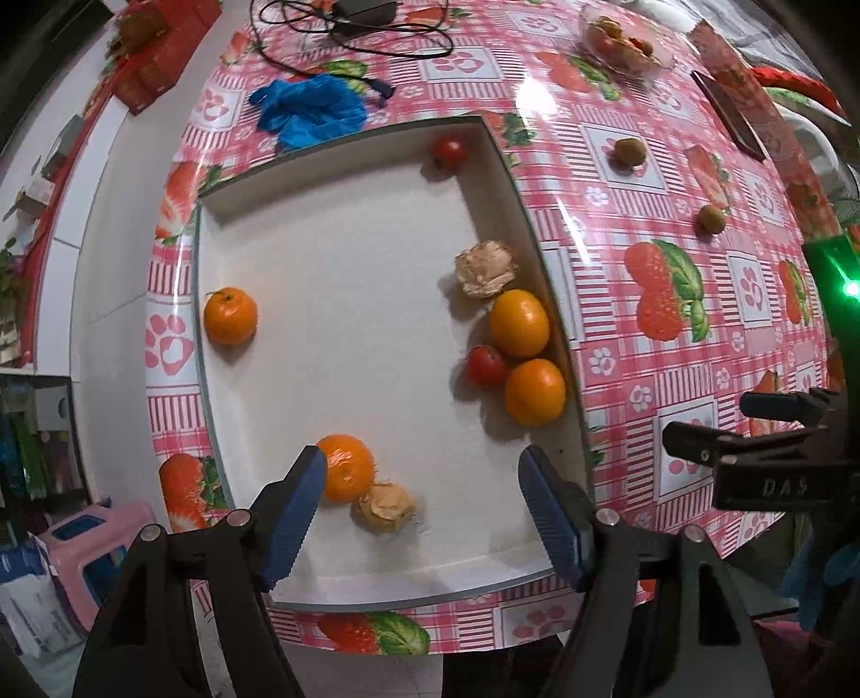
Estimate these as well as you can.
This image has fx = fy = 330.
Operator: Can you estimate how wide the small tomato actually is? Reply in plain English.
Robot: The small tomato: about 1.0 inches.
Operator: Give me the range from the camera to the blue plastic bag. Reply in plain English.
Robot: The blue plastic bag sits about 7.9 inches away.
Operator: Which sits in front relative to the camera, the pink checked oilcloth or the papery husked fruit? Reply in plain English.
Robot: Pretty sure it's the papery husked fruit.
